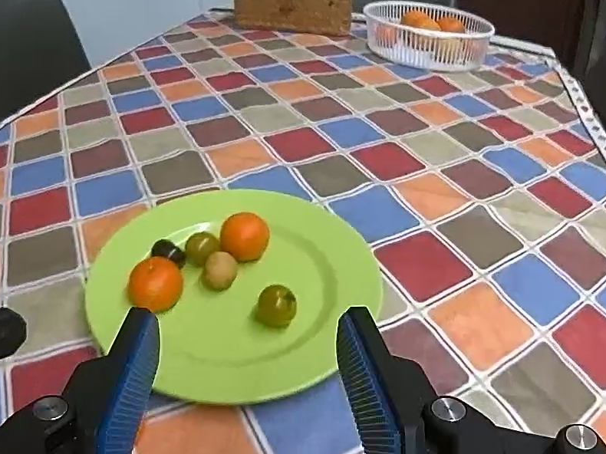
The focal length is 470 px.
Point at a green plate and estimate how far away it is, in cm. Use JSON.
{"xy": [217, 356], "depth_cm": 30.1}
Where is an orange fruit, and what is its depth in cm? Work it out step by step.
Position in the image: (242, 235)
Edge pixels: (219, 237), (269, 237)
Size in pixels = 269 - 219 = 50 px
Physical size ~ 3.9 cm
Distance from the camera = focal length * physical size / size in pixels = 470 * 3.9 / 50 = 36.7 cm
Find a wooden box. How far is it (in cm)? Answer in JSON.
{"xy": [264, 3], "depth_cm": 96.4}
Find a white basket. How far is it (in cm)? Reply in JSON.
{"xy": [404, 44], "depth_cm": 80.6}
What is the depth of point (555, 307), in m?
0.323
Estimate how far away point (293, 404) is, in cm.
27.6
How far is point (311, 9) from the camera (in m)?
0.939
